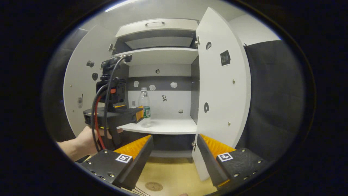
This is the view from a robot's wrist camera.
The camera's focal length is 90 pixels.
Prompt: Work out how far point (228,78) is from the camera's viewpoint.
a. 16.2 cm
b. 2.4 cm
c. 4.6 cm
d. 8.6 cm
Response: a. 16.2 cm

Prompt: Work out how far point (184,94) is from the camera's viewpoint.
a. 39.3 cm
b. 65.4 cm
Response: b. 65.4 cm

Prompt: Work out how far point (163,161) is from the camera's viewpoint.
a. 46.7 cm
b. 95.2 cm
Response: a. 46.7 cm

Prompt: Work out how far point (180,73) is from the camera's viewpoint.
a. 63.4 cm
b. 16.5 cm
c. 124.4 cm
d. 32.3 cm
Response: a. 63.4 cm

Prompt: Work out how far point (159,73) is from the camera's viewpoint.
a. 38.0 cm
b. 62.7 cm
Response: b. 62.7 cm

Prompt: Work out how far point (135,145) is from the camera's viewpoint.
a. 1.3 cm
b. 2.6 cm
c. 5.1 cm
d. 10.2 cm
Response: d. 10.2 cm

